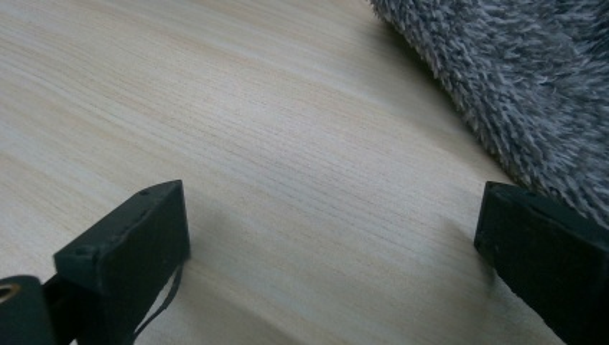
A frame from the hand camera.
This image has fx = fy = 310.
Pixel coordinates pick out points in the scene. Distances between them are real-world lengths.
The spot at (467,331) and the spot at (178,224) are 3.3 inches apart.
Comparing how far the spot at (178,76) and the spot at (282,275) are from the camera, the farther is the spot at (178,76).
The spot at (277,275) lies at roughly 3.7 inches from the camera.
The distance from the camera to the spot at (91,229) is 2.3 inches.
